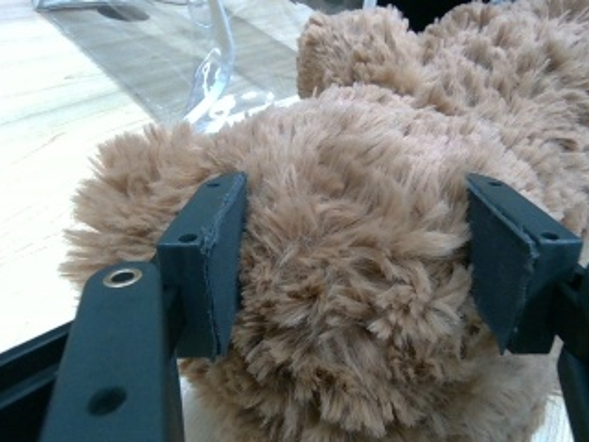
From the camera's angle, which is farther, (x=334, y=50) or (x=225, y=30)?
(x=225, y=30)

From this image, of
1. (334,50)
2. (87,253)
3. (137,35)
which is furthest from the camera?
(137,35)

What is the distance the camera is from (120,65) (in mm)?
341

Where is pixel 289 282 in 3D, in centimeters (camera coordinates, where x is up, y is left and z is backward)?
(-1.4, 0.1, -9.3)

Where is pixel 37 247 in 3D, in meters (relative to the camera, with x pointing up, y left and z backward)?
(-0.013, 0.120, -0.197)

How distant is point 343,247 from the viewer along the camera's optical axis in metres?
0.09

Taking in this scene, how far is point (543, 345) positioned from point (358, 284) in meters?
0.04

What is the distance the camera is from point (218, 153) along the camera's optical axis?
11.8 centimetres

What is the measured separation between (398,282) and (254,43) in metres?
0.40

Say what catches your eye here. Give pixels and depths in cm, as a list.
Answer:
- bear (488,91): 15.3 cm

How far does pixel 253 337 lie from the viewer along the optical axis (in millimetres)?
95

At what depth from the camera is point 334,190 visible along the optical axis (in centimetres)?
9.9

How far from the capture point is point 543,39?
0.525ft

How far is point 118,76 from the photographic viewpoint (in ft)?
1.07

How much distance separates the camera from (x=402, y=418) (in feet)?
0.28

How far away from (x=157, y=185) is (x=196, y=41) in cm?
33.9

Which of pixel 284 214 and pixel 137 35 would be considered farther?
pixel 137 35

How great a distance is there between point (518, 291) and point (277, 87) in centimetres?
32.2
